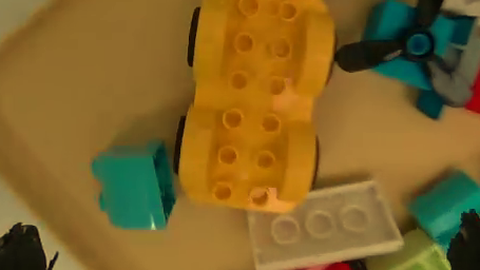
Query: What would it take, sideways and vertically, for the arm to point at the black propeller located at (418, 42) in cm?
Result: Right by 7.6 centimeters; up by 1.7 centimeters.
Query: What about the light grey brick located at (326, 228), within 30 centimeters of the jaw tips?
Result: Yes.
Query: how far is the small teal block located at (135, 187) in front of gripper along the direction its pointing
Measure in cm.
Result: 7.3 centimeters.
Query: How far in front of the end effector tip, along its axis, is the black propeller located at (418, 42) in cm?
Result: 9.9 centimeters.
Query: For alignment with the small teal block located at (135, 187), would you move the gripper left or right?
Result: Left.
